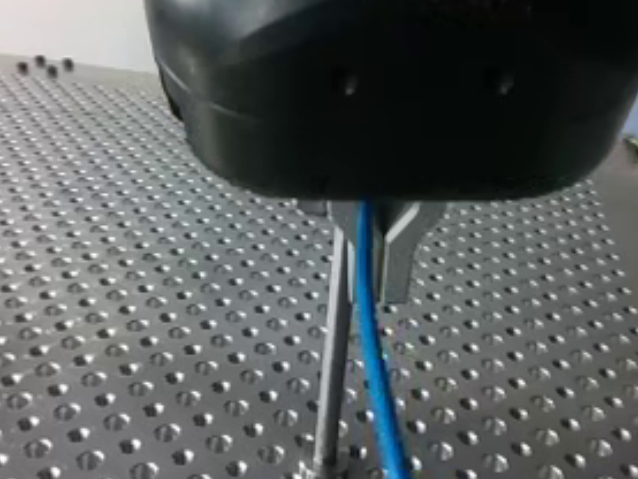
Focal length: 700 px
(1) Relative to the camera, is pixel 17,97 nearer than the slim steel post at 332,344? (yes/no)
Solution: No.
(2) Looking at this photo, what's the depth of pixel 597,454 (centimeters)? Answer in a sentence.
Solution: In camera coordinates, pixel 597,454 has a depth of 26.5 cm.
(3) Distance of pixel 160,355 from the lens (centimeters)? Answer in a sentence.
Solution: The camera is separated from pixel 160,355 by 30.2 cm.
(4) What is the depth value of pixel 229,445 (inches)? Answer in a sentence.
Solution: Along the camera's viewing axis, pixel 229,445 is 10.1 in out.
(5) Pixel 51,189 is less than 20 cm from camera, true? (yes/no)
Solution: No.
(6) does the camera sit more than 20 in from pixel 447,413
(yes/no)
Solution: No.
